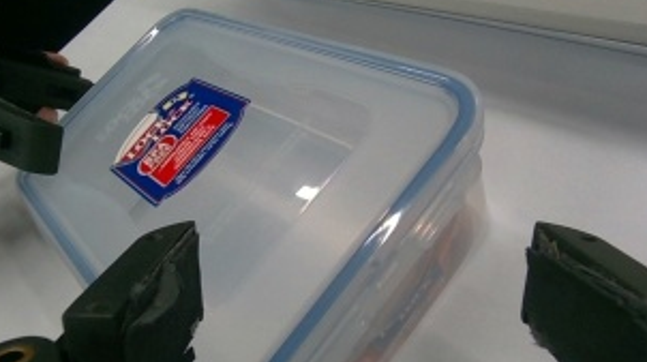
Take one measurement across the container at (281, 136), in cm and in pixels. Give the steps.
Physical size: about 17.9 cm
Edges: (98, 82), (417, 321)
Size in the image = sqrt((417 - 98)^2 + (321 - 82)^2) = 399 px
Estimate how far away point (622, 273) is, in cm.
7.3
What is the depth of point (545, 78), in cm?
21.3
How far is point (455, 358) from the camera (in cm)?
16.8
